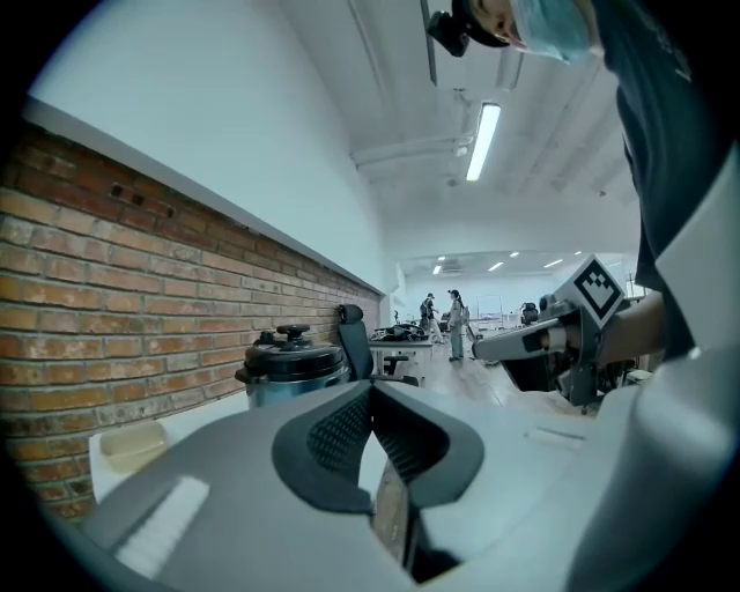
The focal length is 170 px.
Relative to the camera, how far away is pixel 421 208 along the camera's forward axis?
2976mm

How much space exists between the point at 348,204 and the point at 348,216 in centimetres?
13.3

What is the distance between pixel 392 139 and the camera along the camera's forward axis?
1.729m

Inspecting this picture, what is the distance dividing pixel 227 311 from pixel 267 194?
491 mm

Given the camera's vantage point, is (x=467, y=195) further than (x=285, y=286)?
Yes

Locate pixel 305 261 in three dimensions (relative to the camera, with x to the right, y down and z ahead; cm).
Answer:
(-39.7, -23.8, 108.1)

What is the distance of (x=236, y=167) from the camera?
0.434 metres

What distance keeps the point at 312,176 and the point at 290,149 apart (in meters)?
0.226

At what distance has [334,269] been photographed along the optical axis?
136.9 cm

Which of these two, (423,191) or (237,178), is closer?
(237,178)

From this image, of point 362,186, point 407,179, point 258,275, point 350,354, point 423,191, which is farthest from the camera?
point 423,191

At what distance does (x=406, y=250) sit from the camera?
301.4 centimetres

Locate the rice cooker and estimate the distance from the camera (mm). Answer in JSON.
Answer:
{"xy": [291, 361], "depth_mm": 311}

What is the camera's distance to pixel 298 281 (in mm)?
1010

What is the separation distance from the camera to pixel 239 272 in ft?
2.038

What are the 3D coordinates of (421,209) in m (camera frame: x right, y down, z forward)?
(1.008, -1.657, 2.974)

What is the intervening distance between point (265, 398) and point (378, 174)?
111.26 inches

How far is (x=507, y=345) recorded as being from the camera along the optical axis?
0.144 m
